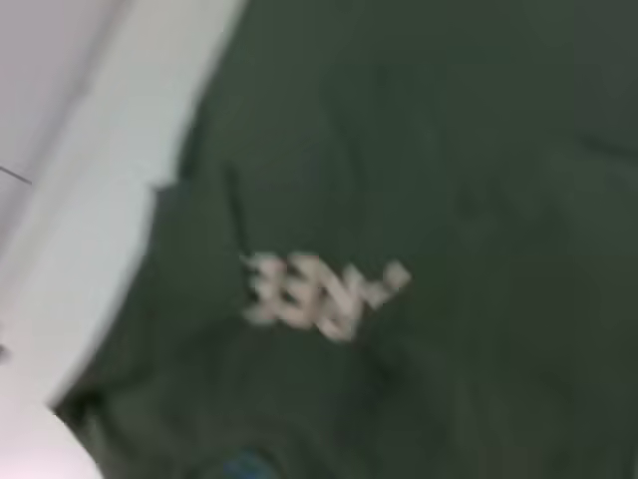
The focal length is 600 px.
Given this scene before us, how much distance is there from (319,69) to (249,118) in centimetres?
8.9

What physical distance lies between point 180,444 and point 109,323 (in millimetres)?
195

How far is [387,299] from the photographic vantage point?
411mm

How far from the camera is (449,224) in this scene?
0.410 metres

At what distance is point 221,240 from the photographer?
55.4 cm

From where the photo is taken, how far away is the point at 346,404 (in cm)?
39.6

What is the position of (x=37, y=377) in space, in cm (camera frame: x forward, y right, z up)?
(65.9, -31.0, -14.6)

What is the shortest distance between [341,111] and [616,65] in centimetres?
22.7

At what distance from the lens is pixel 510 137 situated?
41.5cm

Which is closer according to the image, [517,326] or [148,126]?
[517,326]

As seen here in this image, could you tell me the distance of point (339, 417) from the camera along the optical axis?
39.5 cm

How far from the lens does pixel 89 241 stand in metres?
0.722

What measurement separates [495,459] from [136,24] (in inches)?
33.81

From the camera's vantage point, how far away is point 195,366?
1.640 feet

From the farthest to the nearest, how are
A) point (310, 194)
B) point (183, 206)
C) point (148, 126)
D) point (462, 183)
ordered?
point (148, 126), point (183, 206), point (310, 194), point (462, 183)

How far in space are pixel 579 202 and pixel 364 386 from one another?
17.5 cm

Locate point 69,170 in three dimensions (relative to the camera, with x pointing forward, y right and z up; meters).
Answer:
(0.848, -0.355, 0.100)

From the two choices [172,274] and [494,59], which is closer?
[494,59]

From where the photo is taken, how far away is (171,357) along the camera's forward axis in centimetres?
52.3

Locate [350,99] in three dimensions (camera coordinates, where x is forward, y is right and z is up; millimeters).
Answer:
(540, 23, 127)

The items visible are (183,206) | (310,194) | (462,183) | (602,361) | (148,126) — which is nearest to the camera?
(602,361)

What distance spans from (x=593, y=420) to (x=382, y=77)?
334 millimetres

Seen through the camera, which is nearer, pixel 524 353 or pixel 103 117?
pixel 524 353
